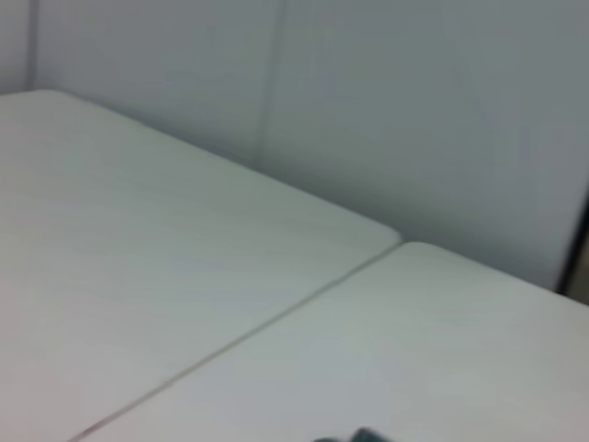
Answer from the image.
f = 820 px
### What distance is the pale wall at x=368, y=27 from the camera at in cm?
91.6 cm

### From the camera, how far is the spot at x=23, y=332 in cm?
62.6 cm

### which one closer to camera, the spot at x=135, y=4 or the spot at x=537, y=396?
the spot at x=537, y=396

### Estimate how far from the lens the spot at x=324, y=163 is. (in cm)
99.7 cm

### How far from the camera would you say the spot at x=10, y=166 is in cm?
91.3 cm

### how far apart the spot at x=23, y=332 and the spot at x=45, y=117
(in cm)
52.1 cm

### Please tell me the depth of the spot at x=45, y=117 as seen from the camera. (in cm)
107.9 cm

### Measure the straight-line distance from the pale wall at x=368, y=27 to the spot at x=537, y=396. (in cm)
44.5 cm

